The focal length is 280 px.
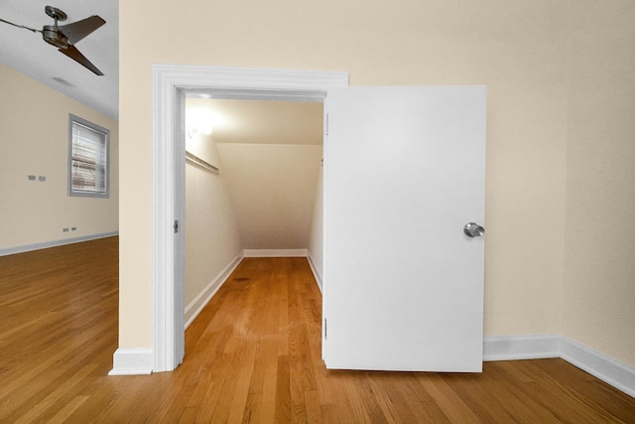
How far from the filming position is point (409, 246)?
1.59 m

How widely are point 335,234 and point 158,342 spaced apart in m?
1.19

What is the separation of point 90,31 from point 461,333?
3.80m

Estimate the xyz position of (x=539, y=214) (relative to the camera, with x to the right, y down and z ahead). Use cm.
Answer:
(143, 2, 177)

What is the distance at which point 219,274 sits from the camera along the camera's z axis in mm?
3408

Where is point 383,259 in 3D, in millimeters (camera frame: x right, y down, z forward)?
(382, 276, 1594)

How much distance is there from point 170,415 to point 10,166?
5899 millimetres

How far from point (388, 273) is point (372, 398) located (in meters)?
0.64

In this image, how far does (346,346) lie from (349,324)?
0.13 meters

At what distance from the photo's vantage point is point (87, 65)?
3.01m

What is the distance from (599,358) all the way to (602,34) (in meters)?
1.87

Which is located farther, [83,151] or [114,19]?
[83,151]

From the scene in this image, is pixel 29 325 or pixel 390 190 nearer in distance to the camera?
pixel 390 190

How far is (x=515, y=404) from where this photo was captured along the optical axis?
4.45ft

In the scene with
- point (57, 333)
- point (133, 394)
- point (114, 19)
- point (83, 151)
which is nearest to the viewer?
point (133, 394)

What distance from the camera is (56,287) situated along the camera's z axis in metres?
3.11

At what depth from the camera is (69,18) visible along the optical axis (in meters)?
2.87

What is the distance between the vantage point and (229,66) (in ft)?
5.30

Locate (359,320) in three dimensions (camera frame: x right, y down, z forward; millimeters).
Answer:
(245, 628, 1600)

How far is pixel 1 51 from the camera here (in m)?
3.95

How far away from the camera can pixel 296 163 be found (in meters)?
3.96

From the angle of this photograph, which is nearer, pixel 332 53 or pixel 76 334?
pixel 332 53

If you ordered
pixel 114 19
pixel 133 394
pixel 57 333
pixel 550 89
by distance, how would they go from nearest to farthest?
pixel 133 394, pixel 550 89, pixel 57 333, pixel 114 19
